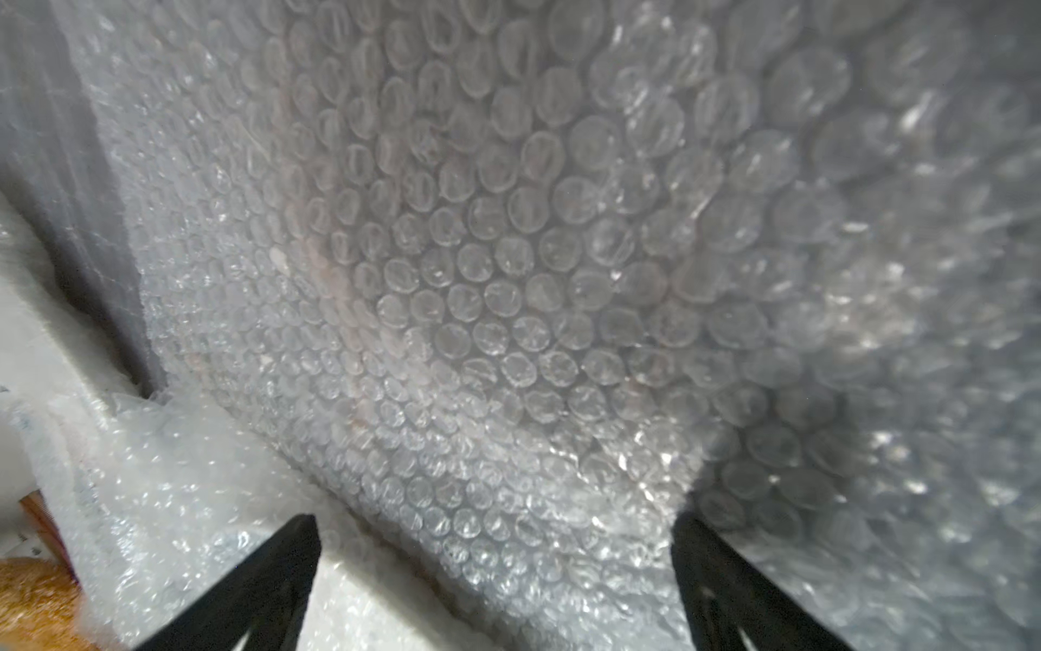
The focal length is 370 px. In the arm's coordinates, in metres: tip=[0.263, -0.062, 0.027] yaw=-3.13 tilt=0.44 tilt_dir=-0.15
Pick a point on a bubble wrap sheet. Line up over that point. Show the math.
Bubble wrap sheet: pixel (580, 265)
Where the gripper would land: (535, 480)
Offset right in the image: about 0.009 m
Offset up in the image: about 0.064 m
Image right, in the arm's axes = (cos(yaw), sin(yaw)) = (cos(-3.13), sin(-3.13)) = (-1.000, -0.012)
Image up, in the arm's axes = (-sin(yaw), cos(yaw)) = (0.012, -1.000)
Move = offset right * image right + offset up * image up = 0.009 * (-1.000, -0.012) + 0.064 * (0.012, -1.000) = (-0.008, -0.064) m
New position = tip + move = (0.263, -0.062) + (-0.008, -0.064) = (0.255, -0.126) m
Distance to move = sqrt((-0.008)^2 + (-0.064)^2) = 0.064 m
Lined up before moving (within 0.02 m)? 0.064 >= 0.02, so no
